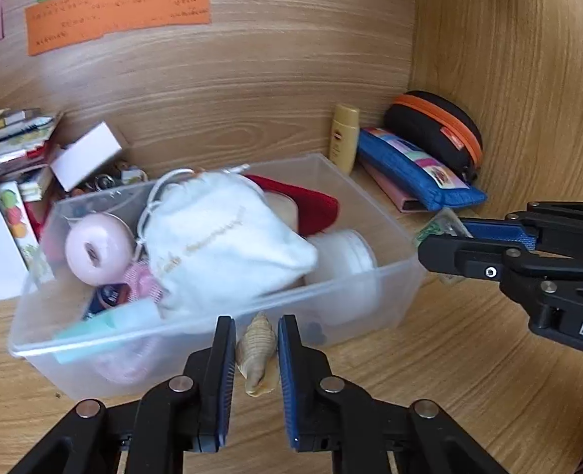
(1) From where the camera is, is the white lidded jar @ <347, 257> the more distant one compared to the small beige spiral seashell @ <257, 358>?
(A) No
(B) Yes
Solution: B
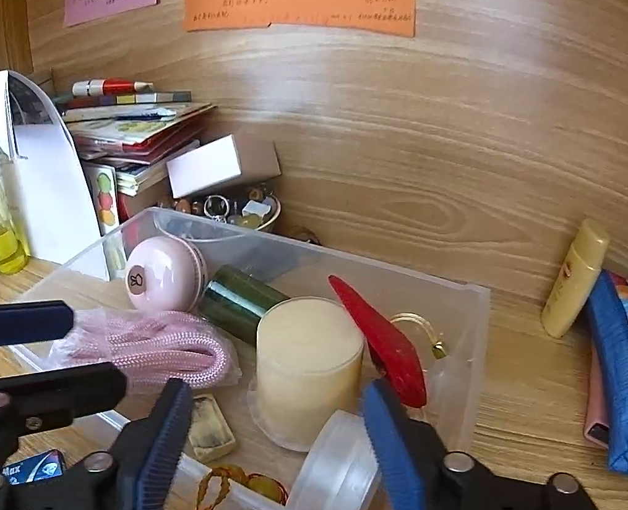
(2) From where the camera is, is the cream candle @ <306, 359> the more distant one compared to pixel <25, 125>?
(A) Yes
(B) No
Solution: B
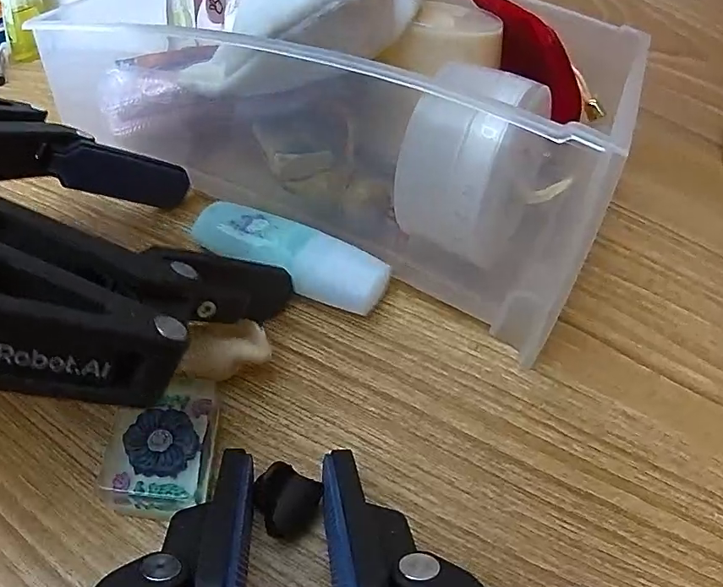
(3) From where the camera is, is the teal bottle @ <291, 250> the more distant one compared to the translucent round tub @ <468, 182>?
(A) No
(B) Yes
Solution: B
